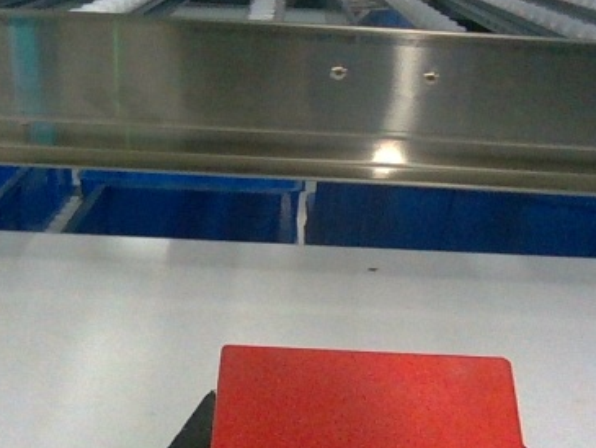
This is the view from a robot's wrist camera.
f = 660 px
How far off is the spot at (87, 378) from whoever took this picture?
Roughly 0.397 meters

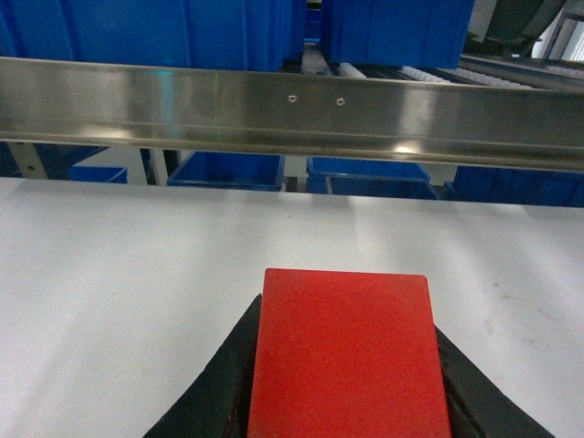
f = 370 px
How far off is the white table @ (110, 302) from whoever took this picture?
Roughly 0.381 meters

